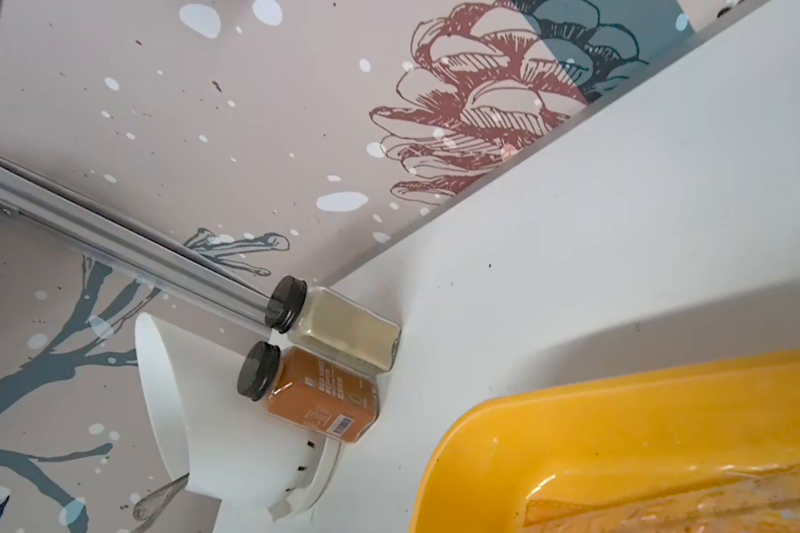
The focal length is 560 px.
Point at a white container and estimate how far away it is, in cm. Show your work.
Location: (254, 462)
Edge pixels: (142, 390), (330, 473)
Span in the image = √((330 − 142)² + (473 − 390)²) = 206 px
True span ≈ 17.8 cm
Depth = focal length × true span / span in the image = 560 × 17.8 / 206 = 48.4 cm
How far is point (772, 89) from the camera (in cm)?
29.8
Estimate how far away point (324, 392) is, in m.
0.433
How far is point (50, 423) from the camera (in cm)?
61.5
